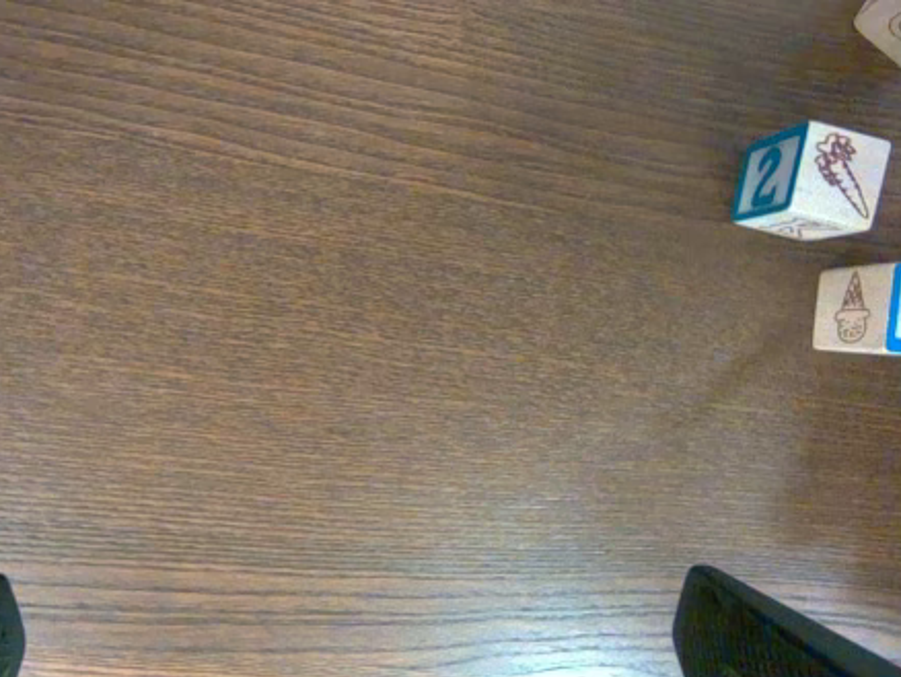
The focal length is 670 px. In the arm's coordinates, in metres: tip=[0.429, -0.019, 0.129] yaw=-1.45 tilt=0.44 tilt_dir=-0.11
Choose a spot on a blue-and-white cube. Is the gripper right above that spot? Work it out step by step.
Blue-and-white cube: pixel (811, 167)
Where the gripper would land: (308, 457)
Offset right in the image ≈ 0.161 m
Offset up in the image ≈ 0.098 m
Image right, in the arm's axes = (cos(yaw), sin(yaw)) = (cos(-1.45), sin(-1.45)) = (0.121, -0.993)
Image up, in the arm's axes = (-sin(yaw), cos(yaw)) = (0.993, 0.121)
Move = offset right × image right + offset up × image up = 0.161 × (0.121, -0.993) + 0.098 × (0.993, 0.121) = (0.117, -0.148) m
Goal = tip + move = (0.429, -0.019) + (0.117, -0.148) = (0.546, -0.167) m
Distance to move = √(0.117² + (-0.148)²) = 0.189 m
Lined up (within 0.02 m)? 0.189 ≥ 0.02, so no
